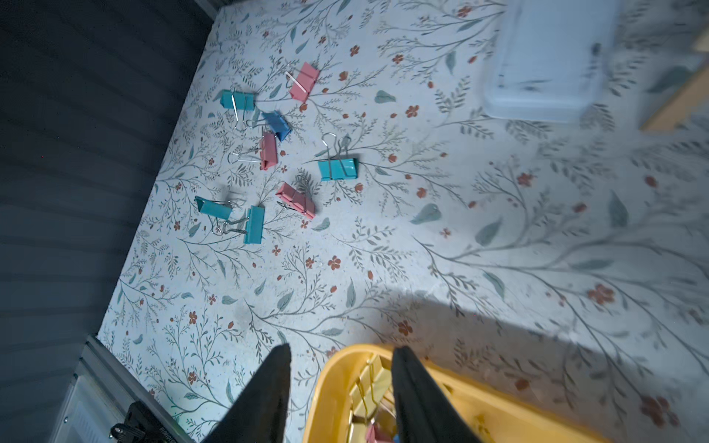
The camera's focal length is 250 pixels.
From where the picture was taken, pixel (149, 239) is about 48.0 centimeters away.
The distance between the lens and pixel (89, 113) is 43.8 centimeters.
The distance from the camera to pixel (557, 51) comes out to 22.7 centimeters.
The camera sees pixel (186, 183) at a depth of 47.2 centimeters.
